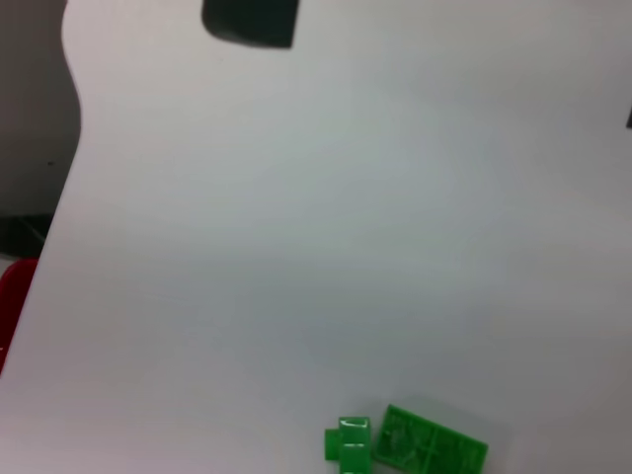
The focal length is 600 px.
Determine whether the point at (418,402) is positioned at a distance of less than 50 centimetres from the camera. Yes
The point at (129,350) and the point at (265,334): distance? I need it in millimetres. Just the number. 46
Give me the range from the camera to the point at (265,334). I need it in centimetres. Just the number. 20.8
